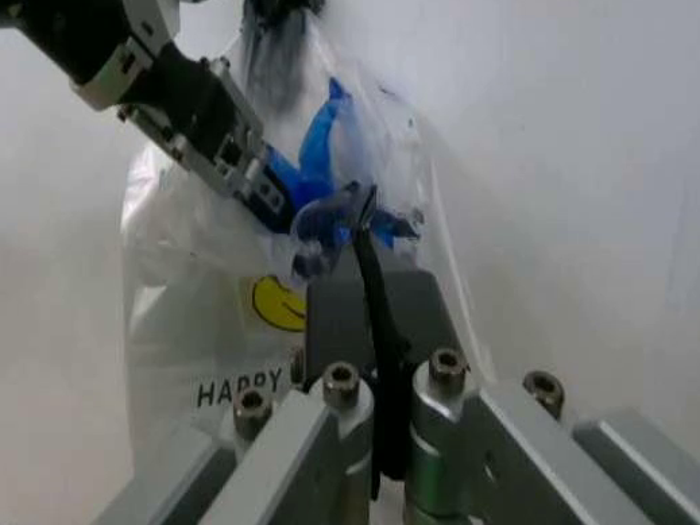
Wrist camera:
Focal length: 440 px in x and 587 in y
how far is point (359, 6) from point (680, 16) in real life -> 11.5 inches
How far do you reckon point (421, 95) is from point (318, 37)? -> 4.4 inches
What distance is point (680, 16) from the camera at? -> 16.4 inches
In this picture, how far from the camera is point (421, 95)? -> 17.8 inches
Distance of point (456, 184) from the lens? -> 18.2 inches
